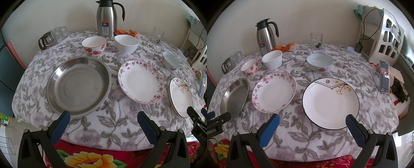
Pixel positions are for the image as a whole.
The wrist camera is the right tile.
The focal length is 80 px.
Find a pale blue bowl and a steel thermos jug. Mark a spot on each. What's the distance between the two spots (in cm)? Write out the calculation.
Pale blue bowl: pixel (319, 62), depth: about 35.4 cm
Steel thermos jug: pixel (265, 37), depth: about 35.7 cm
Gap in the image plane: about 39.1 cm
Depth gap = 35.7 - 35.4 = 0.3 cm
Distance = sqrt(gap in the image plane^2 + depth gap^2) = sqrt(39.1^2 + 0.3^2) = 39.1 cm
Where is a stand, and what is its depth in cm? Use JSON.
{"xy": [376, 79], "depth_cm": 33.1}
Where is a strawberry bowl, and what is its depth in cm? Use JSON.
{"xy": [249, 68], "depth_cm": 29.6}
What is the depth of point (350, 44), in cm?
58.9
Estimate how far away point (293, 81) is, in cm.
28.1
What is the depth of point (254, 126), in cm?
19.8
